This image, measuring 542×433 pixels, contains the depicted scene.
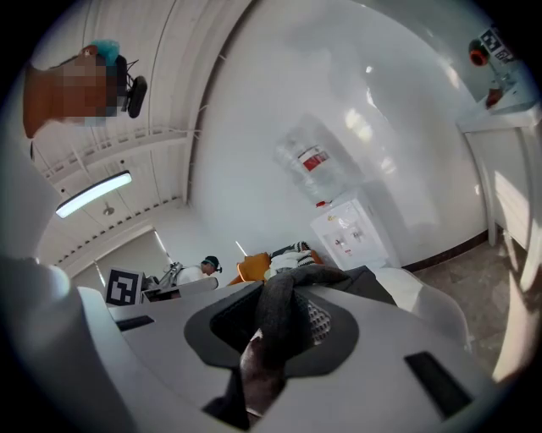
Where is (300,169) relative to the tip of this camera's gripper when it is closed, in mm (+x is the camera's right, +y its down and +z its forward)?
(139, -302, 528)

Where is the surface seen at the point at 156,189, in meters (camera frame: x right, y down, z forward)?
(-2.260, -0.542, 1.898)

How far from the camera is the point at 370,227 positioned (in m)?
0.49

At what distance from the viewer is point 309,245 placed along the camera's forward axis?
1136mm

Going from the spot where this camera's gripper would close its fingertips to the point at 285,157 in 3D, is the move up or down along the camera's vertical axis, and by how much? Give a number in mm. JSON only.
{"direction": "up", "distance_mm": 381}

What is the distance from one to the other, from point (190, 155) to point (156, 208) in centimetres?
162.7

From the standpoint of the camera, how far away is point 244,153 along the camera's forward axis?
3.816ft

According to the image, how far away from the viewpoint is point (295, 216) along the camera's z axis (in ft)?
3.65

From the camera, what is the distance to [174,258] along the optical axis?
2171 mm

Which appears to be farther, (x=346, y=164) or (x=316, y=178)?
(x=346, y=164)

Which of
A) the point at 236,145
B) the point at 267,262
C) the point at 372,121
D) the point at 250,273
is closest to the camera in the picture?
the point at 372,121

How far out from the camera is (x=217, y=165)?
1.52 meters

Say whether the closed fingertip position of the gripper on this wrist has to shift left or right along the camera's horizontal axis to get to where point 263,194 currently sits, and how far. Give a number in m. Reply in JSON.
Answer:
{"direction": "left", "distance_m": 0.100}

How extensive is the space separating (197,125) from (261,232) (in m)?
1.77

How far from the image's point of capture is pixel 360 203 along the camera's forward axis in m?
0.49

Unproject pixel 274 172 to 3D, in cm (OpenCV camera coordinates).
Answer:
(0.0, -38.4, 104.9)

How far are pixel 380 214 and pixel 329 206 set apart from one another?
1.237 ft

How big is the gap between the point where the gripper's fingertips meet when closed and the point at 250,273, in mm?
1734

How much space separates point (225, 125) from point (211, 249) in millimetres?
2355

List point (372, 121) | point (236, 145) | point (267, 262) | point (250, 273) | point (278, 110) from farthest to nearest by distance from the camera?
point (250, 273) > point (267, 262) > point (236, 145) > point (278, 110) > point (372, 121)

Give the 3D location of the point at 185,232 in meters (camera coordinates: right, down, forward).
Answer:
(-1.978, 0.327, 2.478)

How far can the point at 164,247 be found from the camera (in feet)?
7.11

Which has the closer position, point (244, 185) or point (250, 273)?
point (244, 185)

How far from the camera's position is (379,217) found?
678 mm

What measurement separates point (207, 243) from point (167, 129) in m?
2.22

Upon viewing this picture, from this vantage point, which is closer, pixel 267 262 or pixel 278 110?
pixel 278 110

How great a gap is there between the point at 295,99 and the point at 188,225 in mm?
2980
